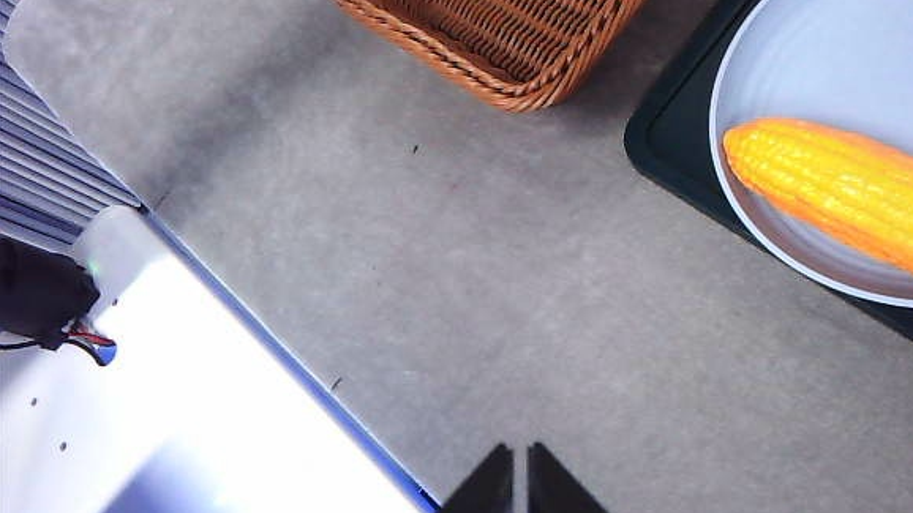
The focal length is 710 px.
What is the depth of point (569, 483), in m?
0.103
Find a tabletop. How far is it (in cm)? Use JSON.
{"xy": [520, 265], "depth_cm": 41.2}
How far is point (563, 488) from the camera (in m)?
0.101
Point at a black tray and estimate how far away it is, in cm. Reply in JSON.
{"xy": [694, 153], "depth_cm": 39.1}
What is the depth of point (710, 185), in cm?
38.3
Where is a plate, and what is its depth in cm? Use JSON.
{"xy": [852, 27], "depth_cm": 37.3}
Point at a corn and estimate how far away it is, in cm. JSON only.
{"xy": [867, 201], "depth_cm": 31.1}
